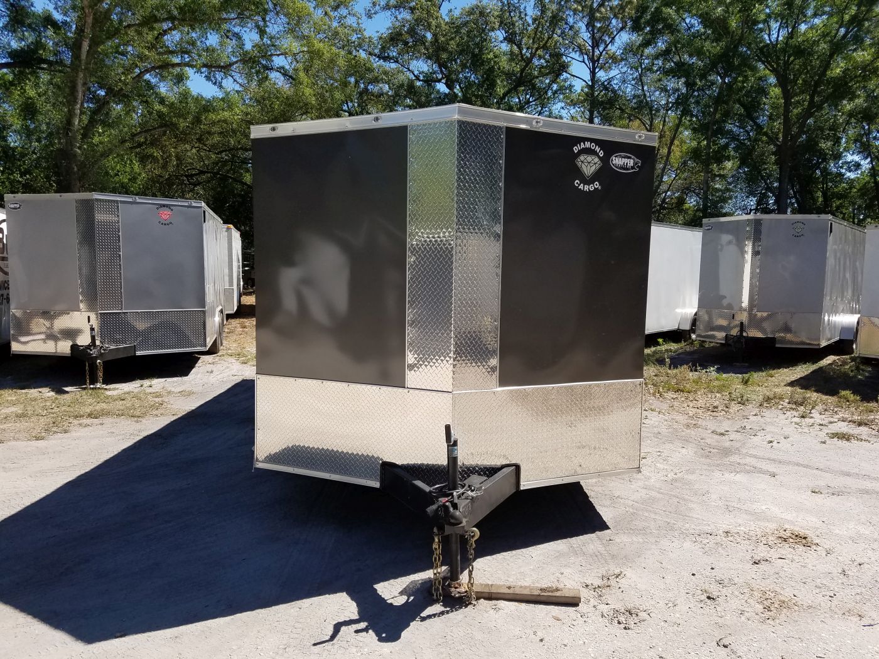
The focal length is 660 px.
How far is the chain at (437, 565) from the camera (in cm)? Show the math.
Edges: (437, 530), (437, 601)
Actual size ≈ 34.4 cm
Apparent size = 601 − 530 = 71 px
Distance = focal length × actual size ÷ apparent size = 660 × 34.4 ÷ 71 = 319.8 cm
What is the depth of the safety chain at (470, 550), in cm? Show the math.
Edges: (472, 527), (472, 604)
Actual size ≈ 37.0 cm
Apparent size = 604 − 527 = 77 px
Distance = focal length × actual size ÷ apparent size = 660 × 37.0 ÷ 77 = 317.1 cm
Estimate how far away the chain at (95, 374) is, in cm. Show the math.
Edges: (97, 360), (98, 387)
Actual size ≈ 35.6 cm
Apparent size = √((98 − 97)² + (387 − 360)²) = 27 px
Distance = focal length × actual size ÷ apparent size = 660 × 35.6 ÷ 27 = 870.2 cm
